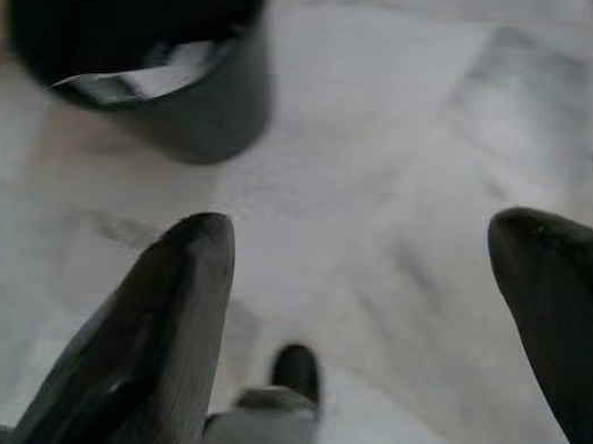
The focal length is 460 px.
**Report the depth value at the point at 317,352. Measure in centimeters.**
Approximately 65.8 centimeters.

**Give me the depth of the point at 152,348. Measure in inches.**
Approximately 2.3 inches.

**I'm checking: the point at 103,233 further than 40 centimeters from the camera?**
Yes.

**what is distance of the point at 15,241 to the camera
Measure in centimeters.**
Approximately 80.2 centimeters.

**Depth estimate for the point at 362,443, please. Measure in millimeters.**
Approximately 627 millimeters.

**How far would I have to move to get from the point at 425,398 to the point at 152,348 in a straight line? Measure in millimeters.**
Approximately 643 millimeters.

